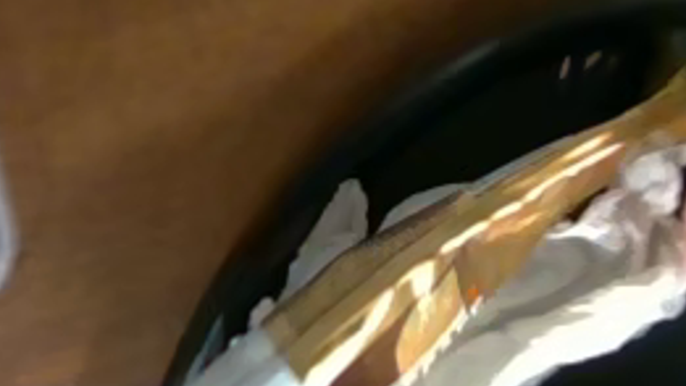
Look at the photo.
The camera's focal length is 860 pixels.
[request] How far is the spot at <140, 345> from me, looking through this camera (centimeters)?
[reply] 26.3 cm.
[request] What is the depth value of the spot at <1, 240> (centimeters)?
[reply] 26.1 cm.
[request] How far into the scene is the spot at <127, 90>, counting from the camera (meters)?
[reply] 0.259 m.
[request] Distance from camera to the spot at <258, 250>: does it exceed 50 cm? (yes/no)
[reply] No.
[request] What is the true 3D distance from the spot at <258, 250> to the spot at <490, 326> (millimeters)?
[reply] 68 mm.
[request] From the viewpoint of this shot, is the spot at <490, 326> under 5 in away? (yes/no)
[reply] No.
